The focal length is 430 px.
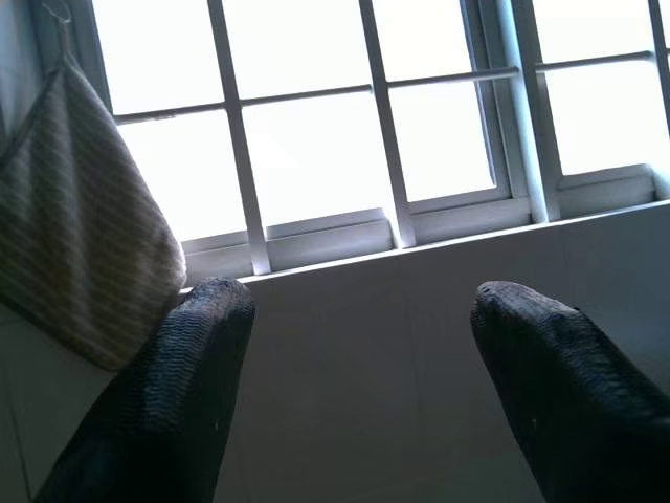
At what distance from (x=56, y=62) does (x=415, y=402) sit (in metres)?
0.493

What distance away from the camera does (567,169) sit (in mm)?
568

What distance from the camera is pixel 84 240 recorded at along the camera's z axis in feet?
1.288

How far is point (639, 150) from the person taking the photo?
0.579 meters

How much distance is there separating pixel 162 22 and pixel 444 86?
13.29 inches

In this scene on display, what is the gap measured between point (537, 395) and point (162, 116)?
0.487m

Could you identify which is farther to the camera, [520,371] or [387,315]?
[387,315]

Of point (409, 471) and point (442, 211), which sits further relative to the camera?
point (442, 211)

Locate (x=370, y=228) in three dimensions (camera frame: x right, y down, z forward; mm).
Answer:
(40, -27, 515)

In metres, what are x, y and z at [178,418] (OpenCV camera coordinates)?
(-0.023, 0.024, 0.061)

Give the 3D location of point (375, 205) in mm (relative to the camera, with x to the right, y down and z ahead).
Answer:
(47, -56, 527)

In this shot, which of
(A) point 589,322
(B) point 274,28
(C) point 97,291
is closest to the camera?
(A) point 589,322

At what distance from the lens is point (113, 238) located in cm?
40.3

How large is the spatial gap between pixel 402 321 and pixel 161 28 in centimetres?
42.0

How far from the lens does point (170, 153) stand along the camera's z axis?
0.490m

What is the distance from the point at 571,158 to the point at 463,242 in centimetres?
25.0

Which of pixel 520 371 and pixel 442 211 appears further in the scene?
pixel 442 211

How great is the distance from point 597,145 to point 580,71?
3.92 inches

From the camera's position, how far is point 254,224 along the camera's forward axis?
466 millimetres

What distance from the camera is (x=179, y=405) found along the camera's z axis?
0.061m

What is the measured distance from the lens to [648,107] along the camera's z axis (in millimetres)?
560

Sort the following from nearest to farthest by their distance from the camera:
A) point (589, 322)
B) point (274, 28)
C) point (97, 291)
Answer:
point (589, 322) → point (97, 291) → point (274, 28)

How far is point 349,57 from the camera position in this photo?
51.2 cm
